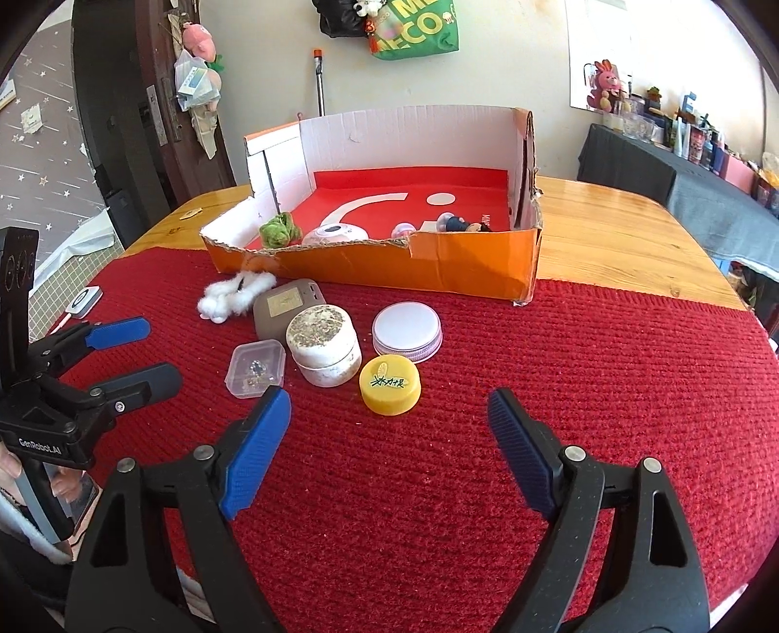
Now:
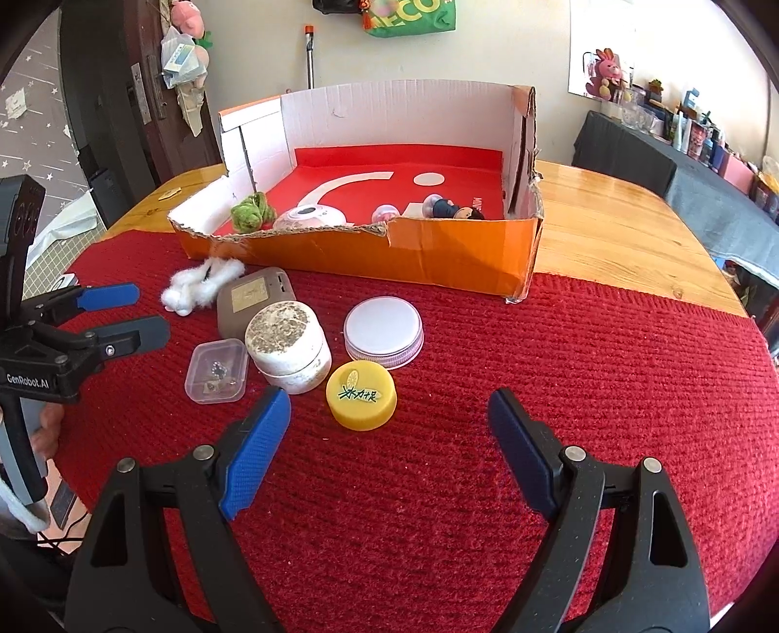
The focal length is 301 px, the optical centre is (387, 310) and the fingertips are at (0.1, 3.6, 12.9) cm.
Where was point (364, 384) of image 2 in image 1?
[393, 373]
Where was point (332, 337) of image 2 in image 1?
[361, 338]
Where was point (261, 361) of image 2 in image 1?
[302, 355]
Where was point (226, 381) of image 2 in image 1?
[265, 378]
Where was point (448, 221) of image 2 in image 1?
[460, 234]
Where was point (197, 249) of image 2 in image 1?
[228, 264]
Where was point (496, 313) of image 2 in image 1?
[506, 315]
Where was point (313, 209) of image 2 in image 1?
[338, 227]
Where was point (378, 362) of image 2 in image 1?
[404, 355]
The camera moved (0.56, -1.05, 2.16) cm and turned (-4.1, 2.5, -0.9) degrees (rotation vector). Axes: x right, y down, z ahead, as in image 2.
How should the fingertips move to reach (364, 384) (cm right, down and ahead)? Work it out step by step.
Match in image 1: (393, 373)
Lens distortion: small
With the camera's turn undone = (393, 373) rotated by (4.1, -2.5, 0.9) degrees = (379, 351)
Shift in y = 351 − 384 = -33 px
Pixels from centre = 351 − 310 = 41 px
Depth = (focal length × move down − pixels from centre × move ahead) / shift = (301 × (-1.05) − 41 × 2.16) / (-33) = (-316.05 − 88.56) / (-33) = -404.61 / (-33) = 12.3 cm
Right of the camera = (x − centre x) × depth / focal length = (364 − 387) × 12.3 / 301 = -0.9 cm
Down from the camera = (y − centre y) × depth / focal length = (384 − 310) × 12.3 / 301 = 3.0 cm
Offset = (right, down, depth) − fingertips = (-0.9, 3.0, 12.3) − (0.1, 3.6, 12.9) = (-1.0, -0.6, -0.6) cm
Would closing now pinch that exact spot? yes
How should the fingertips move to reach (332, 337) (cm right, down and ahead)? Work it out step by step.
Match in image 1: (361, 338)
Lens distortion: small
With the camera's turn undone = (361, 338) rotated by (4.1, -2.5, 0.9) degrees = (348, 316)
Shift in y = 316 − 337 = -21 px
Pixels from centre = 316 − 310 = 6 px
Depth = (focal length × move down − pixels from centre × move ahead) / shift = (301 × (-1.05) − 6 × 2.16) / (-21) = (-316.05 − 12.96) / (-21) = -329.01 / (-21) = 15.7 cm
Right of the camera = (x − centre x) × depth / focal length = (332 − 387) × 15.7 / 301 = -2.9 cm
Down from the camera = (y − centre y) × depth / focal length = (337 − 310) × 15.7 / 301 = 1.4 cm
Offset = (right, down, depth) − fingertips = (-2.9, 1.4, 15.7) − (0.1, 3.6, 12.9) = (-3.0, -2.2, 2.8) cm
Would closing now pinch that exact spot? no
